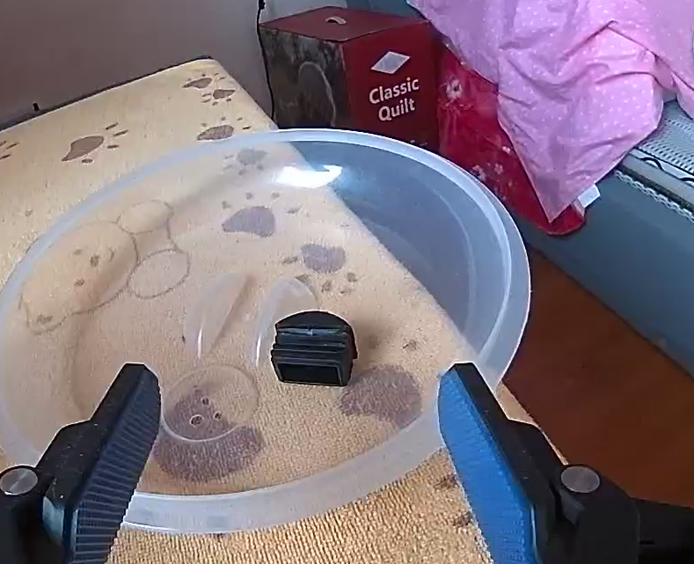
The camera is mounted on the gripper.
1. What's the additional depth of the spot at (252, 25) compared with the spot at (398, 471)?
Approximately 59 inches
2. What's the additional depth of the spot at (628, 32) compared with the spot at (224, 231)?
Approximately 22 inches
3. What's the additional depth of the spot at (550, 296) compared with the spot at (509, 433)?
Approximately 44 inches
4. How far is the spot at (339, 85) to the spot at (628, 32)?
Approximately 29 inches
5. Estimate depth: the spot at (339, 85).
Approximately 52 inches
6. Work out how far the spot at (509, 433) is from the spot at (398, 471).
Approximately 2 inches
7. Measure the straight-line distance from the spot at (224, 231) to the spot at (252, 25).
Approximately 62 inches
